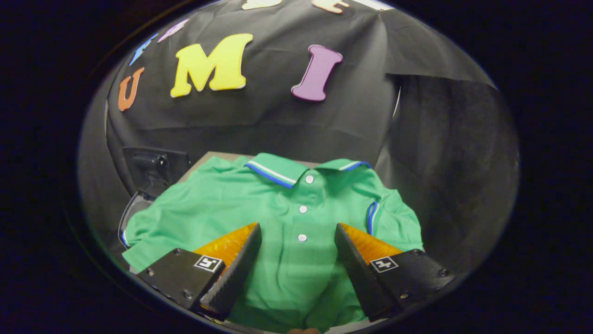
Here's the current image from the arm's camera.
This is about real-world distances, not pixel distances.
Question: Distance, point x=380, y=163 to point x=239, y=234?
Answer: Looks like 661mm.

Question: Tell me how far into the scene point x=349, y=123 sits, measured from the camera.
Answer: I'd say 559mm.

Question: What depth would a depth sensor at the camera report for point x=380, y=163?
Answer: Roughly 615mm from the viewpoint.

